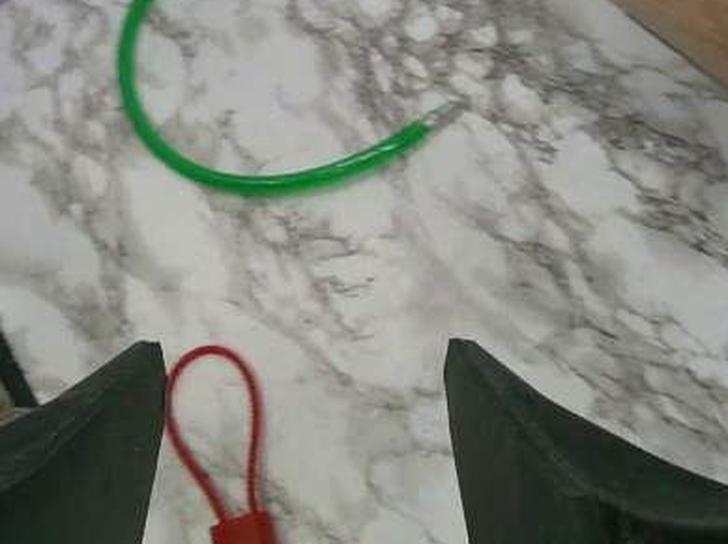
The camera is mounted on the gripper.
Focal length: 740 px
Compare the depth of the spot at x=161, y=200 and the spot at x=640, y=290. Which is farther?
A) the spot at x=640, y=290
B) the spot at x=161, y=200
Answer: B
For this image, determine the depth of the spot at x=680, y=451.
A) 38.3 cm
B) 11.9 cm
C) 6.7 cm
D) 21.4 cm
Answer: A
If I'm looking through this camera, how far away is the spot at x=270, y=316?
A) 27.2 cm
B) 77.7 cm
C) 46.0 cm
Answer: C
